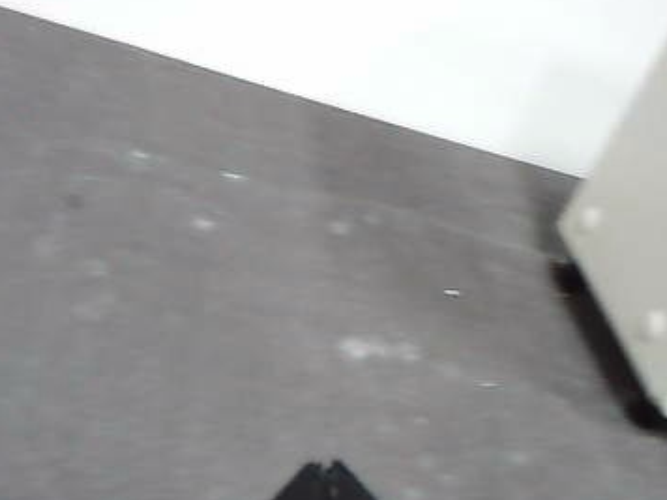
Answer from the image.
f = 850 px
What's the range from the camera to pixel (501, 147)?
80.5 cm
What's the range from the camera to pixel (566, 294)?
61.0 cm
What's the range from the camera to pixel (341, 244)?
56.6 cm
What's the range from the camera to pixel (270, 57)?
74.4 cm
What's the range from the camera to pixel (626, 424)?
49.4 cm
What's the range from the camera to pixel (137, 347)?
40.8 cm
